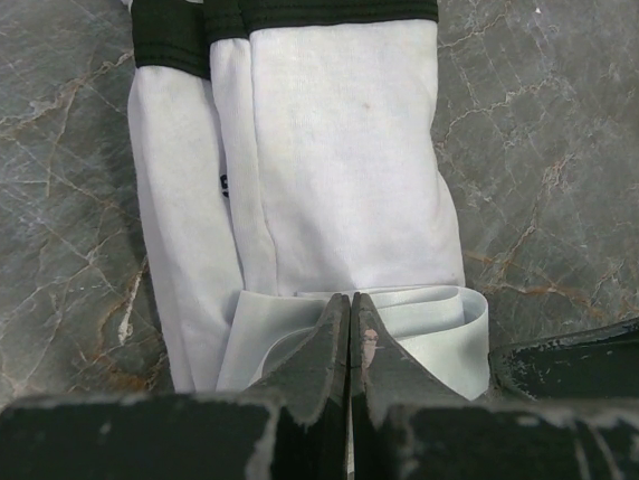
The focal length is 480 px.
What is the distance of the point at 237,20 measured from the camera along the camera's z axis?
0.428 feet

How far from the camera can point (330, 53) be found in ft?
0.467

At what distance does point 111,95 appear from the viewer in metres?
0.141

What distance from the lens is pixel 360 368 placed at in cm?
8.9

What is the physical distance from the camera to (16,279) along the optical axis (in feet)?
0.412

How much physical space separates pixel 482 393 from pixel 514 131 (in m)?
0.116

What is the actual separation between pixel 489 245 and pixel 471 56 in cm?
8.2

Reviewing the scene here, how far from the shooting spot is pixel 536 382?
0.401ft

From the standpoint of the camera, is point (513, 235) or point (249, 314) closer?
point (249, 314)

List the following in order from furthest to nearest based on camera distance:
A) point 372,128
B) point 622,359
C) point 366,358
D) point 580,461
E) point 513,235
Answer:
point 513,235
point 372,128
point 622,359
point 366,358
point 580,461

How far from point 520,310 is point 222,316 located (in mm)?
126

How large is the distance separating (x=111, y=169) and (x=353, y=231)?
7.0 cm

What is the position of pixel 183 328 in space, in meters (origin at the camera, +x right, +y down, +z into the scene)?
(-0.036, 0.023, 0.131)

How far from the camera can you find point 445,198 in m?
0.161

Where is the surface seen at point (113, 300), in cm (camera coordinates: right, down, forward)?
(-5.5, 1.6, 13.4)

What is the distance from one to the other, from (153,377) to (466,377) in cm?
9.5

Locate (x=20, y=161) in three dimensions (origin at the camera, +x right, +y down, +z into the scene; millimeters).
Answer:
(-76, -20, 130)

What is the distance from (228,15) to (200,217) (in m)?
0.054

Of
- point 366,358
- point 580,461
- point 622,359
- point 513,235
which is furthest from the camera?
point 513,235

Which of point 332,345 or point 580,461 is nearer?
point 580,461

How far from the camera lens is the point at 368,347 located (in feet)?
0.325

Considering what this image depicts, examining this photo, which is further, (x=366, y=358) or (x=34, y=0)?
(x=34, y=0)

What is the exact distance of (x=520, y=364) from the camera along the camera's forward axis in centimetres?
12.6
